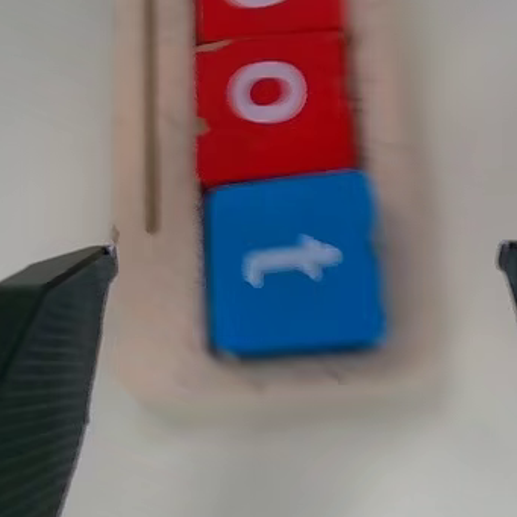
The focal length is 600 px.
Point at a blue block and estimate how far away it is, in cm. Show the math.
Position in the image: (291, 269)
Edge pixels: (283, 180), (299, 353)
Apparent size = sqrt((299 - 283)^2 + (353 - 180)^2) = 174 px
True size ≈ 3.3 cm
Distance = focal length * true size / apparent size = 600 * 3.3 / 174 = 11.4 cm
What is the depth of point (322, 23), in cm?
12.5
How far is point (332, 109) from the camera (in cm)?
11.9
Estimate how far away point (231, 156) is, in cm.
11.9
